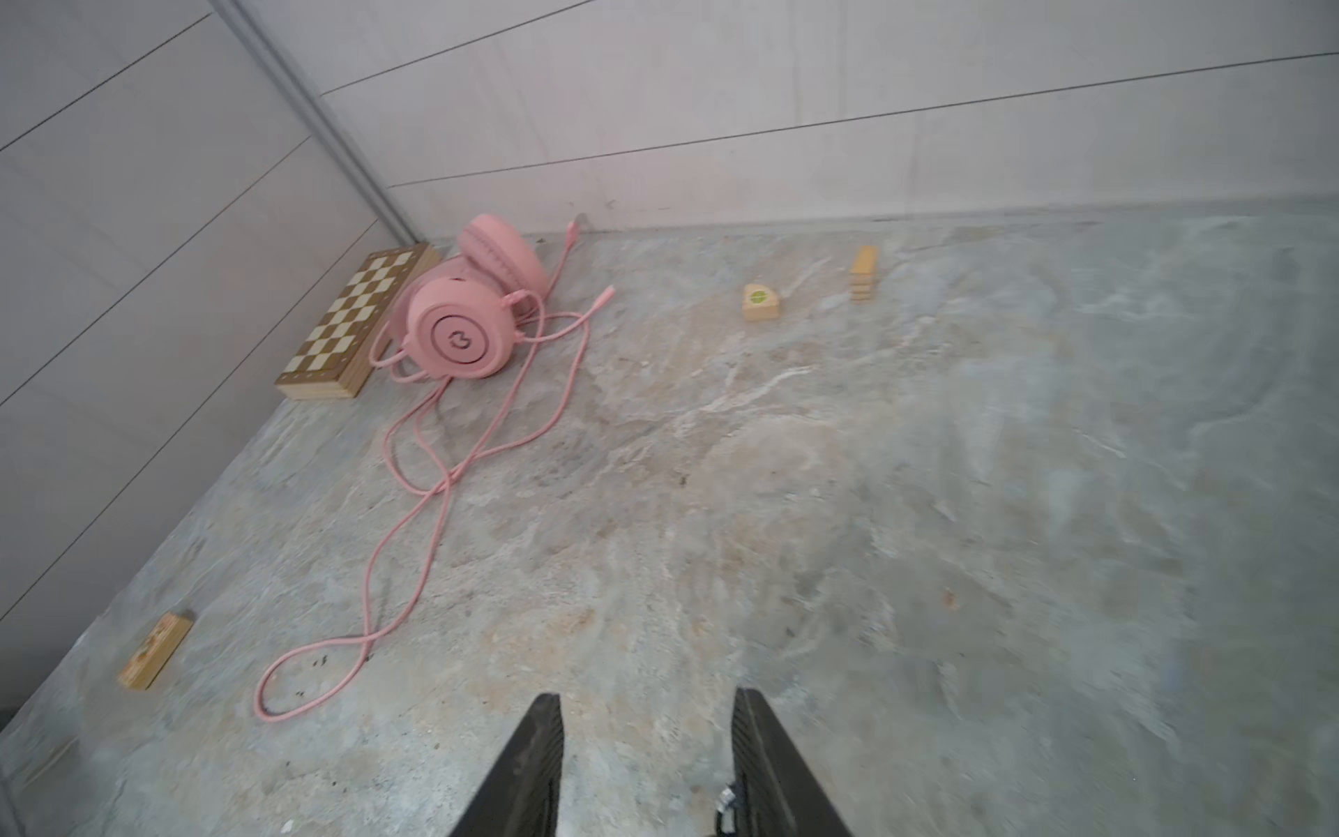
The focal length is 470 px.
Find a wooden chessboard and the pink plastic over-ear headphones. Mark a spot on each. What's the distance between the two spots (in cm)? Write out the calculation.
Wooden chessboard: at (328, 370), depth ≈ 56.9 cm
Pink plastic over-ear headphones: at (462, 312), depth ≈ 44.2 cm
Difference in the image plane ≈ 21.3 cm
Depth difference = 56.9 − 44.2 = 12.7 cm
Distance = √(difference in the image plane² + depth difference²) = √(21.3² + 12.7²) = 24.8 cm
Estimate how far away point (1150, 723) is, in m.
0.208
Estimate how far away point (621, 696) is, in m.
0.289
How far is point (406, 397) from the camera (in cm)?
53.6
